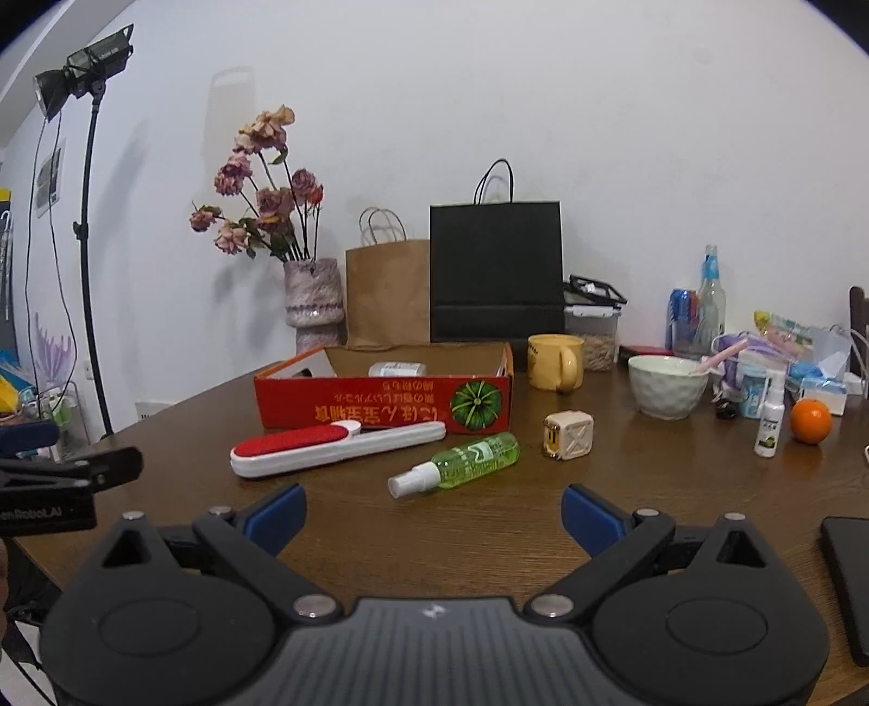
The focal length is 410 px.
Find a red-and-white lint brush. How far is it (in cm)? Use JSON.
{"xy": [331, 447], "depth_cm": 39.4}
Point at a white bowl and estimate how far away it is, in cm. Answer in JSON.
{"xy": [668, 385], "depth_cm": 45.0}
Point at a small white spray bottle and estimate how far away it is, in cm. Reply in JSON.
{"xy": [769, 421], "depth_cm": 33.3}
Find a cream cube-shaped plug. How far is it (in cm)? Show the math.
Position in the image: (568, 436)
Opposite edges: (568, 410), (568, 460)
Span in pixels = 460 - 410 = 50 px
Real span ≈ 5.0 cm
Distance = focal length · real span / span in pixels = 410 · 5.0 / 50 = 41.0 cm
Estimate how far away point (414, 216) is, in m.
0.84
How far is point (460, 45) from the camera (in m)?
0.69
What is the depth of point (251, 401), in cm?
63.7
